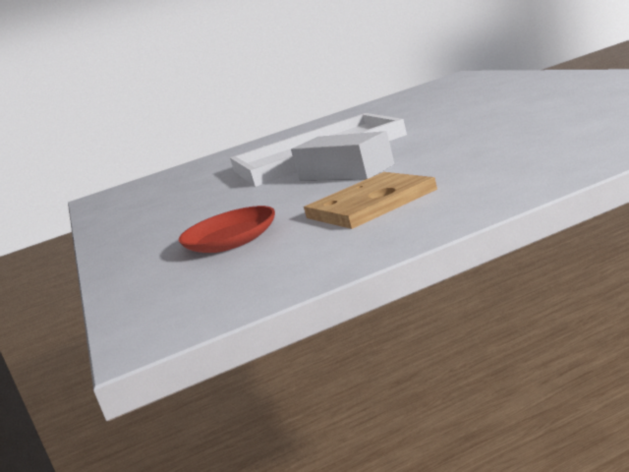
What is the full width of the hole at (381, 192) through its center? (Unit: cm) 2.9
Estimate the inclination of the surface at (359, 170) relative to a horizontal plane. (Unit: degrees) 90
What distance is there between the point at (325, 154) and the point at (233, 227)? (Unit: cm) 16.5
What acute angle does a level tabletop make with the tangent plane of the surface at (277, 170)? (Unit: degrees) 90
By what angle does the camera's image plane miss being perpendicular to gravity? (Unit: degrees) 72
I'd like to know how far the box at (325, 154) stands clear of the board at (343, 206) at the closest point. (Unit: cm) 4.1
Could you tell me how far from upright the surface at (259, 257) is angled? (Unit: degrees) 90
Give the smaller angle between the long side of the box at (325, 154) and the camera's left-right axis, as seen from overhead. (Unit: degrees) 45
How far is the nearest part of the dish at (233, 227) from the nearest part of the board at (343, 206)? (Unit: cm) 3.1
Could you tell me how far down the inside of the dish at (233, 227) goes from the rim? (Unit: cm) 1.4
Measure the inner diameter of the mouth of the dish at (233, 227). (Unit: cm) 10.1
